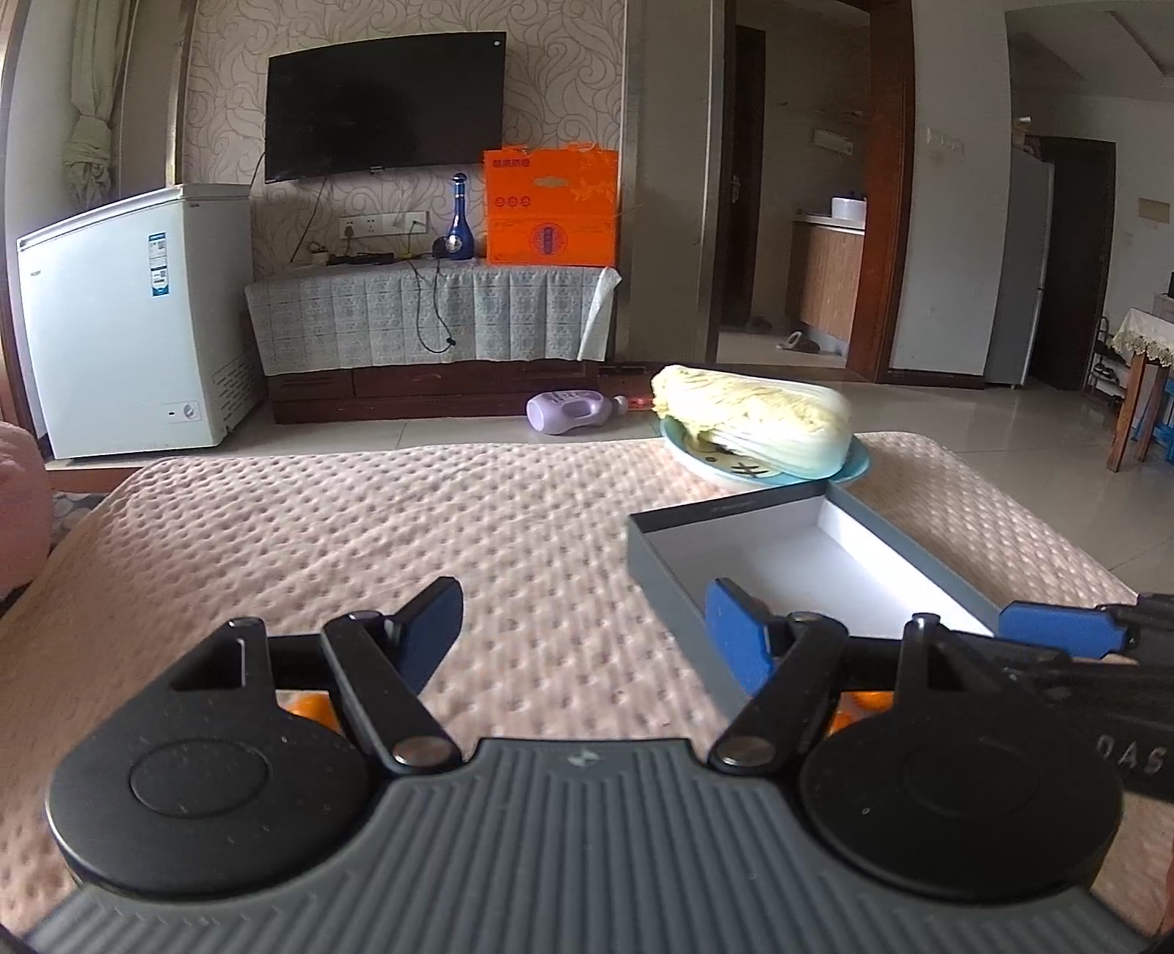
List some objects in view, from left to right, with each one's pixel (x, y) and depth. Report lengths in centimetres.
white power strip: [415, 223], 189.9 cm
black television: [434, 99], 163.1 cm
blue glass bottle: [459, 241], 180.5 cm
orange cardboard box: [546, 206], 156.5 cm
purple plastic bottle: [553, 413], 169.6 cm
blue plate: [714, 464], 51.3 cm
gray refrigerator: [1020, 298], 244.8 cm

